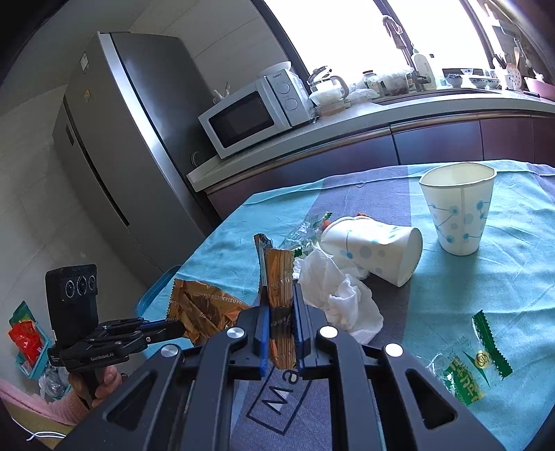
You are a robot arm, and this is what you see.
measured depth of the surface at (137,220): 0.935 metres
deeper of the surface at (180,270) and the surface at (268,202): The surface at (268,202)
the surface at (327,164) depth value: 0.639 metres
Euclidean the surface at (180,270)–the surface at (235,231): 0.142 metres
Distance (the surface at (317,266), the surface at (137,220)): 1.092 metres
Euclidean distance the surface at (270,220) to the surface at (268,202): 0.092 metres
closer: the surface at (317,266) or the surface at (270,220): The surface at (317,266)
